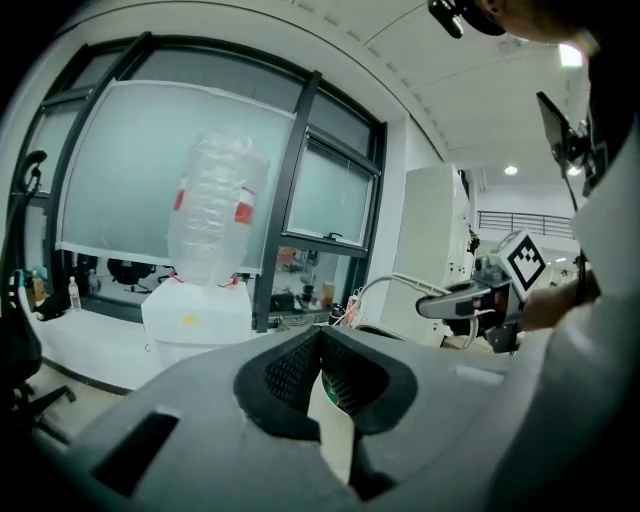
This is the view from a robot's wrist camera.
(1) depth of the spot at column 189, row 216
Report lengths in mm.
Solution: 306
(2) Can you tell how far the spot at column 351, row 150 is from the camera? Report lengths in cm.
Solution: 116.8
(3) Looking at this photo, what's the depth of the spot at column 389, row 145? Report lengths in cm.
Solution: 137.6
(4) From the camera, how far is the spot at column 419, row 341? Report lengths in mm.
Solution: 921
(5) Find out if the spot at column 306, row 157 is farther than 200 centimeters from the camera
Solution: no
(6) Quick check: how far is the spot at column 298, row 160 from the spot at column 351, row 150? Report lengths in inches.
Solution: 21.0
